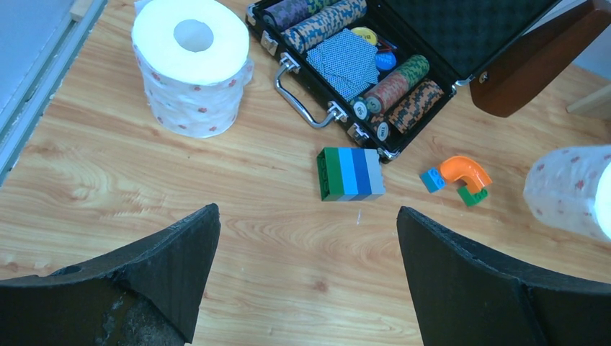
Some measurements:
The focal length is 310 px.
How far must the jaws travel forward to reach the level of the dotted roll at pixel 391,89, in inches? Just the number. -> 11.8
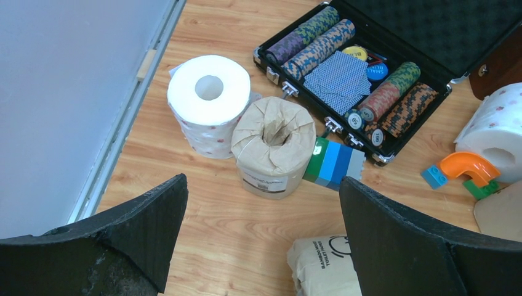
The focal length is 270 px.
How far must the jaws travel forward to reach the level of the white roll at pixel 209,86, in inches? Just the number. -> 8.3
